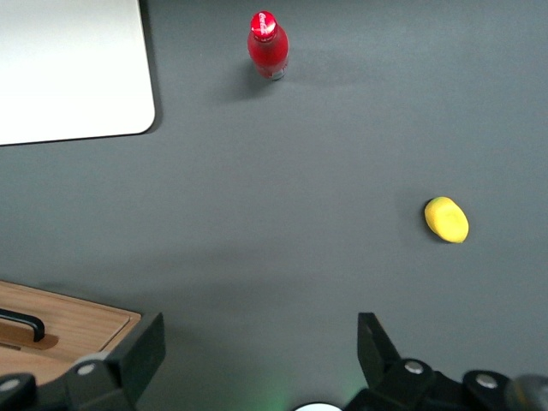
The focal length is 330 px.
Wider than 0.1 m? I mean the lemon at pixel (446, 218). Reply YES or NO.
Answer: NO
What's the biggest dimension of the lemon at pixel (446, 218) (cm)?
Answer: 8.1 cm
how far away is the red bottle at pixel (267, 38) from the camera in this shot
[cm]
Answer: 35.4 cm
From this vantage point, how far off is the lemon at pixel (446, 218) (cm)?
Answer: 52.7 cm
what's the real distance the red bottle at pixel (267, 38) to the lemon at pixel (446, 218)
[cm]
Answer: 38.7 cm
